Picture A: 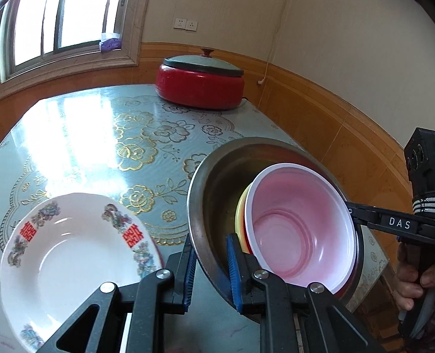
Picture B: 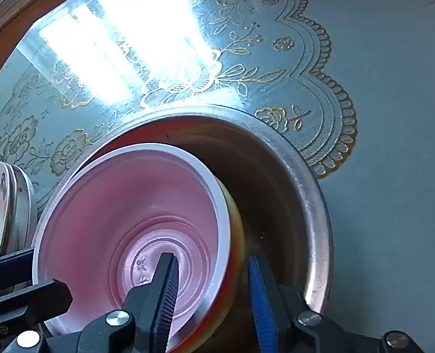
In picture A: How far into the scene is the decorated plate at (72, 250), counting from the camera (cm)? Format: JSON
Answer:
{"result_cm": 15.1}
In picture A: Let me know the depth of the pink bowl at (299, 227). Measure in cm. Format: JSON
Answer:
{"result_cm": 17.0}
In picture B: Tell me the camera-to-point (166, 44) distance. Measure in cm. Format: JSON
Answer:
{"result_cm": 32.9}
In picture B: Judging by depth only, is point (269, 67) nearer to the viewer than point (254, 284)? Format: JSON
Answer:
{"result": false}
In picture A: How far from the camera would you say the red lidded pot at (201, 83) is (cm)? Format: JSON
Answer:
{"result_cm": 51.5}
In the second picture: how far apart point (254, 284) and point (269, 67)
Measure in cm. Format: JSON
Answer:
{"result_cm": 20.1}
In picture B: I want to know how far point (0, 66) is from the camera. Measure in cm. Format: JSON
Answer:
{"result_cm": 158.3}
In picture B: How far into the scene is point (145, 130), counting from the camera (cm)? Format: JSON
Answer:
{"result_cm": 17.9}
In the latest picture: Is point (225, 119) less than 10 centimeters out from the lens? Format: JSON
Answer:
{"result": false}
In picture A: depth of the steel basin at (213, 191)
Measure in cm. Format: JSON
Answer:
{"result_cm": 14.4}
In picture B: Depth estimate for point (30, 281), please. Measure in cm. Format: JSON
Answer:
{"result_cm": 16.1}
